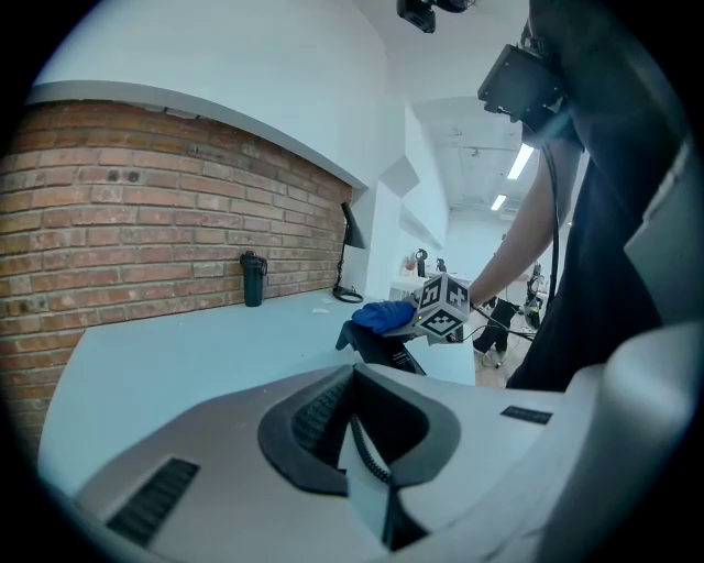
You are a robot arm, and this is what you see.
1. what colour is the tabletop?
white, with a pale blue tint
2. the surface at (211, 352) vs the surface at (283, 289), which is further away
The surface at (283, 289).
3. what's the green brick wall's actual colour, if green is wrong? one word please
red
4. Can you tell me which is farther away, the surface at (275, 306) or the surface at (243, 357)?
The surface at (275, 306).
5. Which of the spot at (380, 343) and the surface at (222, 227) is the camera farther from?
The surface at (222, 227).
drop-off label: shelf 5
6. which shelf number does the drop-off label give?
shelf 5
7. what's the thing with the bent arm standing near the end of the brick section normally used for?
it's a desk lamp, used to light up a work area.
